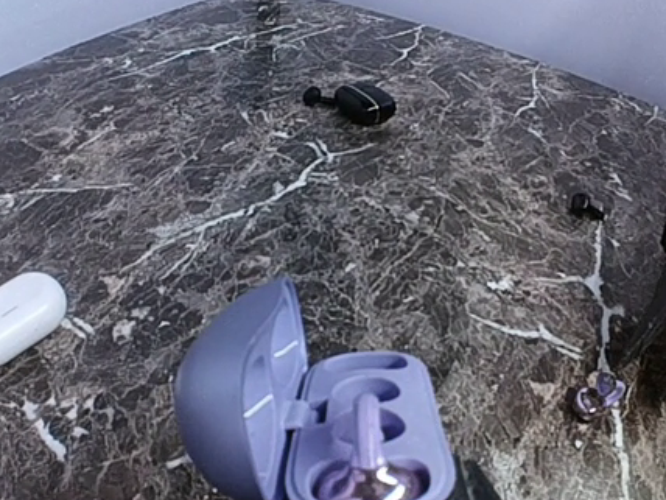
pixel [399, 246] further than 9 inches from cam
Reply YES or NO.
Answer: YES
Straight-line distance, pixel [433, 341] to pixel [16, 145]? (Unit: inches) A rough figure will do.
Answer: 14
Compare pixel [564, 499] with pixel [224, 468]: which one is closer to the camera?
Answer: pixel [224, 468]
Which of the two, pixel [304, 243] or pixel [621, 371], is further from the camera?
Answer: pixel [304, 243]
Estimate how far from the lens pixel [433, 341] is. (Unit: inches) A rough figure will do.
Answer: 11
